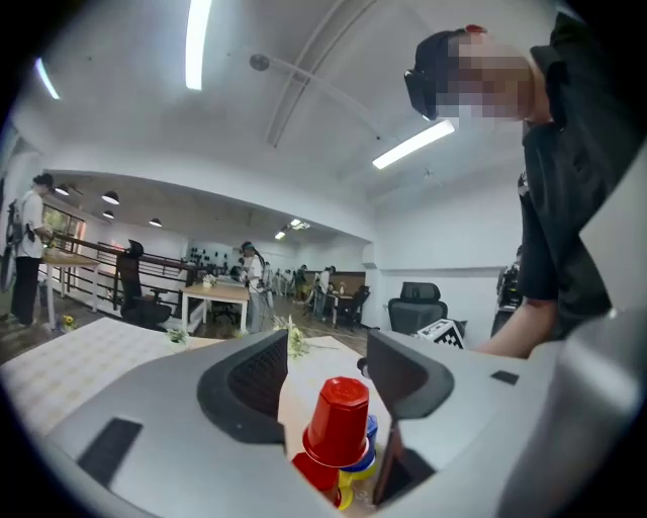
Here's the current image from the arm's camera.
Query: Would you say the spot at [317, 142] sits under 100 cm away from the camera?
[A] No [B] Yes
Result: [A]
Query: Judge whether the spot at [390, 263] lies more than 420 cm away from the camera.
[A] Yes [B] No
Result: [B]
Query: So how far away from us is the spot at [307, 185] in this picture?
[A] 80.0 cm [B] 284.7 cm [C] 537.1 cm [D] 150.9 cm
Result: [B]
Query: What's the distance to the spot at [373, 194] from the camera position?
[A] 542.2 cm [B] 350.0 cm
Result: [B]
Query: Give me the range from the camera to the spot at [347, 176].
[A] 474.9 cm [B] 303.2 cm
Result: [B]
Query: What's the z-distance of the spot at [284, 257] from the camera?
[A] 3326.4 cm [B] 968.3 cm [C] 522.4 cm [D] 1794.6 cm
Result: [C]
